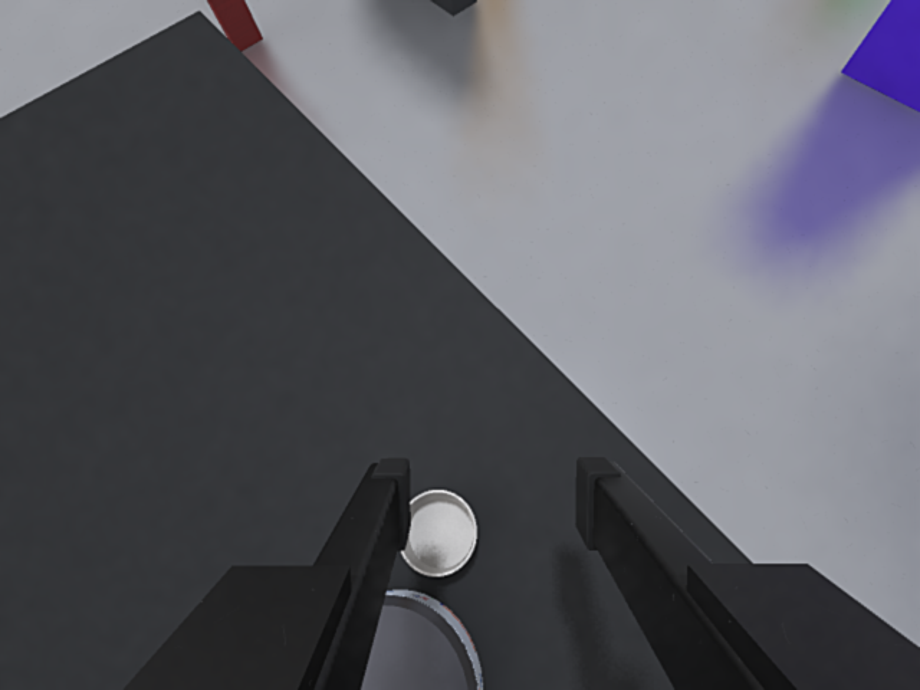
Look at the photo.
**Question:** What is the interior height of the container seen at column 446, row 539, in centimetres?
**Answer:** ~1.7 cm

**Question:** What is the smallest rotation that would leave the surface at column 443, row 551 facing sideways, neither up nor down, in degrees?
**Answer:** ~90°

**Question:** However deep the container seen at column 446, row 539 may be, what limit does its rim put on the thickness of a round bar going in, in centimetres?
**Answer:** ~3.9 cm

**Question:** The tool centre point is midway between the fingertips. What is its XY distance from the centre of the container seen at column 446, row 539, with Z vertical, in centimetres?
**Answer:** ~3.3 cm

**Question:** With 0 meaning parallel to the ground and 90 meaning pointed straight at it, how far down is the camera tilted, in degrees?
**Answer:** ~66°

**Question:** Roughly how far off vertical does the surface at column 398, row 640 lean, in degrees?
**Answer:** ~90°

